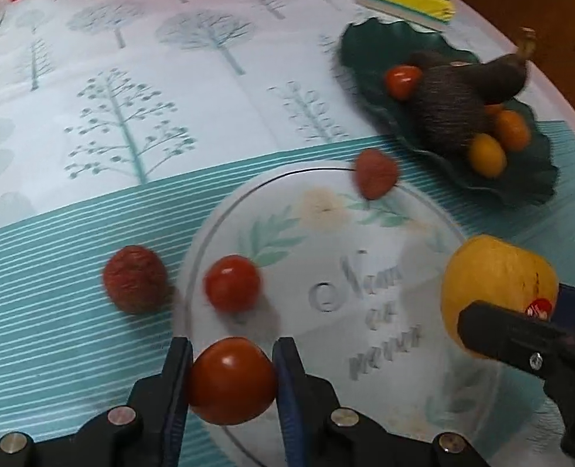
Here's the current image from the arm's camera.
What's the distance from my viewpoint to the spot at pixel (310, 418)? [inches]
3.0 in

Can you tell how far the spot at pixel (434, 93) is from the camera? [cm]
22.6 cm

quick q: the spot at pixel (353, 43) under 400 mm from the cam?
yes

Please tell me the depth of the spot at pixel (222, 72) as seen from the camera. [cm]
26.0 cm

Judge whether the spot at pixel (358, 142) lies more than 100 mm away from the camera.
yes

